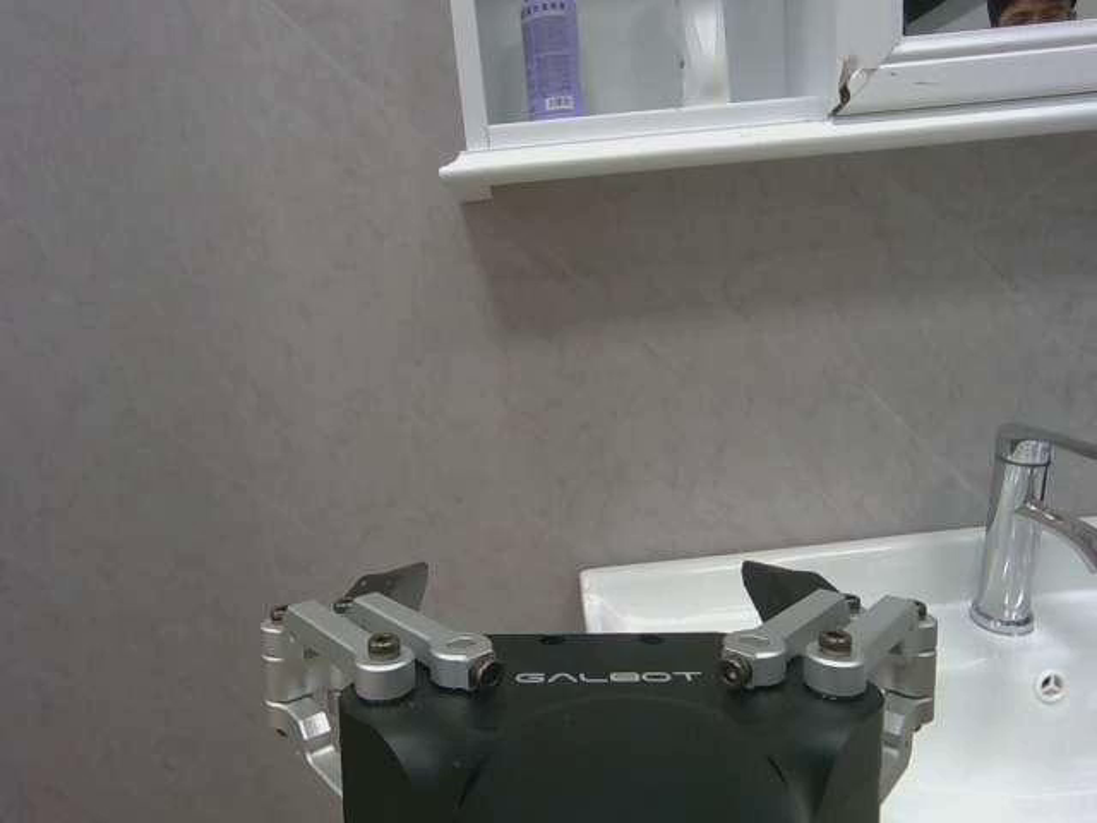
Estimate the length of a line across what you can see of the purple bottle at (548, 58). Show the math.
Real size: about 4.1 cm
Edge pixels: (525, 60), (578, 56)
Size in the image = sqrt((578 - 525)^2 + (60 - 56)^2) = 53 px
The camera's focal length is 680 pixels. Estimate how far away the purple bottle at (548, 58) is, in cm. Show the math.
Distance from the camera = focal length * real size / size in the image = 680 * 4.1 / 53 = 52.6 cm
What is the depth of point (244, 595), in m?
0.686
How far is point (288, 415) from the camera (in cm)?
64.9
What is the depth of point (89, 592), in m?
0.680
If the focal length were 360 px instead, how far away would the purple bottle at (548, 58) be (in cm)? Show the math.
Distance from the camera = focal length * real size / size in the image = 360 * 4.1 / 53 = 27.8 cm
